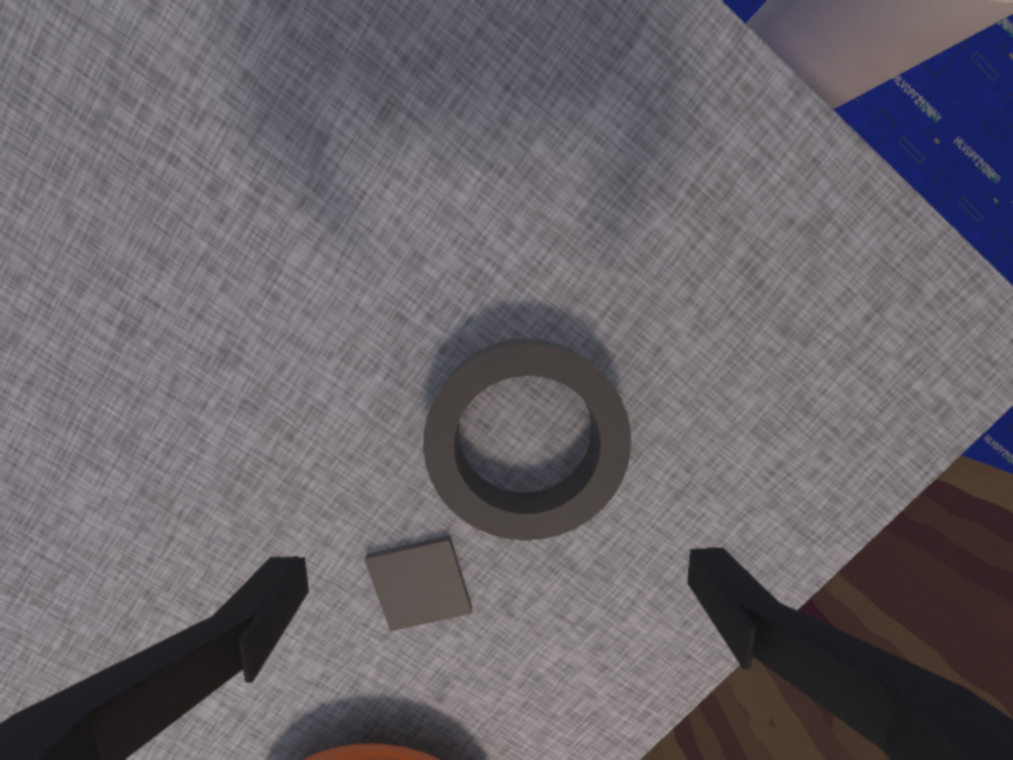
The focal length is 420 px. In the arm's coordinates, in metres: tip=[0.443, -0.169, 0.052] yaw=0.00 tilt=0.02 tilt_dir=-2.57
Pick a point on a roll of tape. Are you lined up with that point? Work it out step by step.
Roll of tape: pixel (550, 501)
Where the gripper would land: (501, 427)
Offset right in the image ≈ 0.027 m
Offset up in the image ≈ -0.038 m
Image right, in the arm's axes = (cos(yaw), sin(yaw)) = (cos(0.00), sin(0.00)) = (1.000, 0.000)
Image up, in the arm's axes = (-sin(yaw), cos(yaw)) = (0.000, 1.000)
Move = offset right · image right + offset up · image up = 0.027 · (1.000, 0.000) + (-0.038) · (0.000, 1.000) = (0.027, -0.038) m
New position = tip + move = (0.443, -0.169) + (0.027, -0.038) = (0.470, -0.207) m
Distance to move = √(0.027² + (-0.038)²) = 0.047 m
Lined up (within 0.02 m)? 0.047 ≥ 0.02, so no
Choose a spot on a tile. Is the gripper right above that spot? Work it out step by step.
Tile: pixel (419, 583)
Where the gripper would land: (501, 427)
Offset right in the image ≈ -0.051 m
Offset up in the image ≈ -0.097 m
Image right, in the arm's axes = (cos(yaw), sin(yaw)) = (cos(0.00), sin(0.00)) = (1.000, 0.000)
Image up, in the arm's axes = (-sin(yaw), cos(yaw)) = (0.000, 1.000)
Move = offset right · image right + offset up · image up = -0.051 · (1.000, 0.000) + (-0.097) · (0.000, 1.000) = (-0.051, -0.097) m
New position = tip + move = (0.443, -0.169) + (-0.051, -0.097) = (0.392, -0.266) m
Distance to move = √((-0.051)² + (-0.097)²) = 0.110 m
Lined up (within 0.02 m)? 0.110 ≥ 0.02, so no
